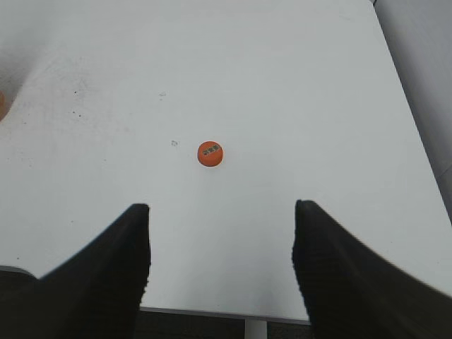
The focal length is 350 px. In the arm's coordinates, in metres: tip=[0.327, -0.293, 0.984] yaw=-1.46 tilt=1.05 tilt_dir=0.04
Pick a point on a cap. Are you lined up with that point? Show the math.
Cap: pixel (210, 152)
Where the gripper would land if it went straight down: (190, 335)
Offset right in the image ≈ 0.014 m
Offset up in the image ≈ 0.185 m
Image right, in the arm's axes = (cos(yaw), sin(yaw)) = (cos(-1.46), sin(-1.46)) = (0.111, -0.994)
Image up, in the arm's axes = (-sin(yaw), cos(yaw)) = (0.994, 0.111)
Move = offset right × image right + offset up × image up = 0.014 × (0.111, -0.994) + 0.185 × (0.994, 0.111) = (0.185, 0.007) m
Target = tip + move = (0.327, -0.293) + (0.185, 0.007) = (0.512, -0.286) m
Distance to move = √(0.185² + 0.007²) = 0.185 m
Lined up (within 0.02 m)? 0.185 ≥ 0.02, so no
